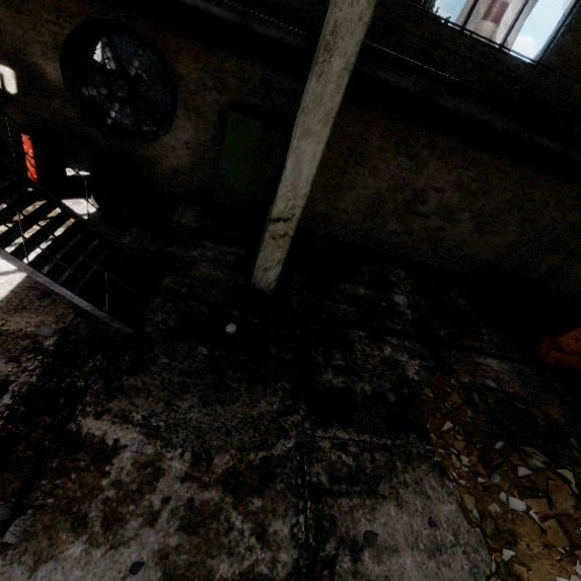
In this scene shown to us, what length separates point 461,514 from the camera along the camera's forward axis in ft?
13.6

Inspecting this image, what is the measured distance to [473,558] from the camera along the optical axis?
3.79m

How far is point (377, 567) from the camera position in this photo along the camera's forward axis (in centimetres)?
346

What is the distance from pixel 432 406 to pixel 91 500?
471cm

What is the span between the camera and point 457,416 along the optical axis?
5251mm

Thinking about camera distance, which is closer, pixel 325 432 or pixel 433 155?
pixel 325 432

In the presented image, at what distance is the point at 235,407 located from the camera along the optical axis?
433 centimetres

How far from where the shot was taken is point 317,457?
13.6ft

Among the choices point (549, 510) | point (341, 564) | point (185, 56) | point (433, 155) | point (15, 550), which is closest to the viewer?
point (15, 550)

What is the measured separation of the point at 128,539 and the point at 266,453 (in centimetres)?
152

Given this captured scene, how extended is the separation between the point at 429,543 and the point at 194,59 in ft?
28.2

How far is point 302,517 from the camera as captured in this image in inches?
142

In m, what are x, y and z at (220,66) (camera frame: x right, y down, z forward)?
(-1.39, -4.50, 6.35)

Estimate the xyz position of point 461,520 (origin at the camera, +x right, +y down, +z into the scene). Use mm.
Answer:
(2132, 2836, 4078)

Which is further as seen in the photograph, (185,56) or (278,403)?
(185,56)

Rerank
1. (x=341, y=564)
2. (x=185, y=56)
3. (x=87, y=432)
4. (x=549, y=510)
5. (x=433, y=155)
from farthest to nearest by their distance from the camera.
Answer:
(x=433, y=155)
(x=185, y=56)
(x=549, y=510)
(x=87, y=432)
(x=341, y=564)

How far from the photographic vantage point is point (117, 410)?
3.88 meters

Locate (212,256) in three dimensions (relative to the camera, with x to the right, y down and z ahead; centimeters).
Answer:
(-158, -72, 665)

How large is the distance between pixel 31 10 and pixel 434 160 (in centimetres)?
856

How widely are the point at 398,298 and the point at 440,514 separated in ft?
14.4

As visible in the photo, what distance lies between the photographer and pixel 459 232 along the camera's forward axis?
8829 millimetres

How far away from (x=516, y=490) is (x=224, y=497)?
146 inches

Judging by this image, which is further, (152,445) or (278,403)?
(278,403)
